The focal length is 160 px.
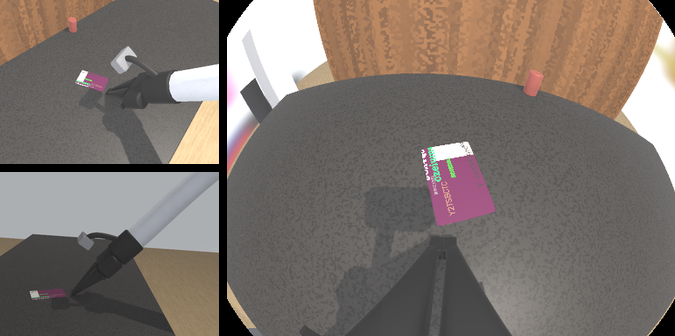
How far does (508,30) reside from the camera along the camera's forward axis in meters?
0.37

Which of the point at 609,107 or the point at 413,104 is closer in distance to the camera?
the point at 413,104

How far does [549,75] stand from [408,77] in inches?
20.67

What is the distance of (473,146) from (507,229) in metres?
0.10

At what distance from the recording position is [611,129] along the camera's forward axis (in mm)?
247

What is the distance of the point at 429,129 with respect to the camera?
194mm

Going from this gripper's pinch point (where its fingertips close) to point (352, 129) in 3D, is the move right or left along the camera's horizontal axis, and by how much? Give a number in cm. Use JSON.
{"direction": "left", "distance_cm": 13.2}

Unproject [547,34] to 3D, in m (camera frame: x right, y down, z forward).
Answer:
(0.320, -0.446, 0.339)

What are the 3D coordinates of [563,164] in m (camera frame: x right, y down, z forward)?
(0.145, -0.005, 0.174)

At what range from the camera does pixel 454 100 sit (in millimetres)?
234

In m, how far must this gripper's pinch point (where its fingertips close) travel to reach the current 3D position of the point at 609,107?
0.93

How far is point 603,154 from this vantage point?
7.57 inches

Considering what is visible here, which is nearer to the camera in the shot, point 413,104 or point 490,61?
point 413,104

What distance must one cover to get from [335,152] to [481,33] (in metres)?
0.53

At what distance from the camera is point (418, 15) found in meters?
0.35

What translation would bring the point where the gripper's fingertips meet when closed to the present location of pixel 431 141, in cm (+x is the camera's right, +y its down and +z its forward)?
(-1.7, -8.8, 6.6)

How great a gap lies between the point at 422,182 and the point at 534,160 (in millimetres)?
130

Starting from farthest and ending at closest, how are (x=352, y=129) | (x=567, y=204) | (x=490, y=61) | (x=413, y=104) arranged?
(x=490, y=61), (x=413, y=104), (x=352, y=129), (x=567, y=204)

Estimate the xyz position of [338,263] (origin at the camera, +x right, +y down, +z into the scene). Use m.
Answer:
(-0.101, 0.085, 0.101)

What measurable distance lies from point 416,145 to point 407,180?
0.149 feet

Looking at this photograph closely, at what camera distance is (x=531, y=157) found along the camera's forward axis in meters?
0.18

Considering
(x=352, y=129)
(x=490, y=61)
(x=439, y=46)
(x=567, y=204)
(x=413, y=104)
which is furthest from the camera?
(x=490, y=61)

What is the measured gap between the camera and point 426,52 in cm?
46.7

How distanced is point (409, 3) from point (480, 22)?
0.24 metres

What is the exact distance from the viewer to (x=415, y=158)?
0.551 ft

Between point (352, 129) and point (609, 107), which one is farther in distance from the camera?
point (609, 107)
